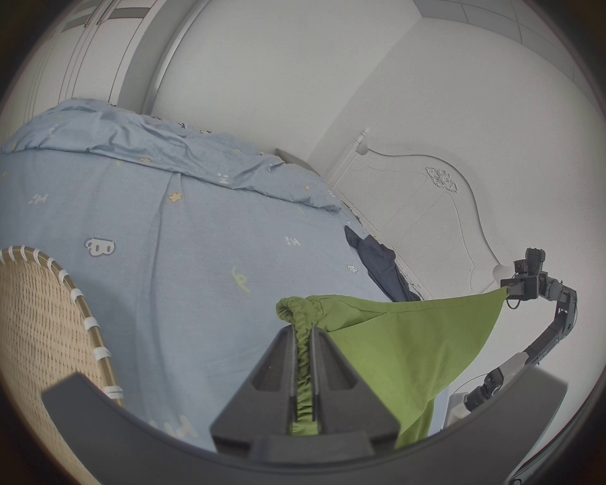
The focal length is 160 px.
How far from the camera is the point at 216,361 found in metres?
0.154

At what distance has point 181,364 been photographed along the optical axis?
12.8 centimetres

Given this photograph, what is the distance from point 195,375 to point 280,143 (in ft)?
5.625

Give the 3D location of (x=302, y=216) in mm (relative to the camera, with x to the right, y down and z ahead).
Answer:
(-3, -95, 598)

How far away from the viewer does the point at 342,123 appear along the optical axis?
4.394 ft

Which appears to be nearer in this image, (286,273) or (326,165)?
(286,273)

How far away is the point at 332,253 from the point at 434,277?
68.5 cm

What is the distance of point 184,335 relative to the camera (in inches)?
6.04

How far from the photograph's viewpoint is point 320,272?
16.14 inches

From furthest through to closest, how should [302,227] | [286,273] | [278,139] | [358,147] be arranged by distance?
[278,139] > [358,147] > [302,227] > [286,273]

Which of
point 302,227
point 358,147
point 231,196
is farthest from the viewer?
point 358,147

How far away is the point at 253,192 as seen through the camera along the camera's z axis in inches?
20.41

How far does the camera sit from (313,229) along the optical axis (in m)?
0.572

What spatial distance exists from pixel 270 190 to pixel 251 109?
1.107 metres

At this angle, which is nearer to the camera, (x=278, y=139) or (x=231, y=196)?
(x=231, y=196)

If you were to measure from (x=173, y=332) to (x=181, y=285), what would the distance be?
0.224 ft

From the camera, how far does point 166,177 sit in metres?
0.318

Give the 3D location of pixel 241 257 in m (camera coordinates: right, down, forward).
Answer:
(-0.116, 0.029, 0.300)

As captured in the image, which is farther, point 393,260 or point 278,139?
point 278,139

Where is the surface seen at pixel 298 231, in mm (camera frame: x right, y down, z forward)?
(-15, -33, 497)

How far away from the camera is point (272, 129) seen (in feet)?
4.278

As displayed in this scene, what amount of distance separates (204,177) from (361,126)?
1.358m

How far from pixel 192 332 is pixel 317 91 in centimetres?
182.7
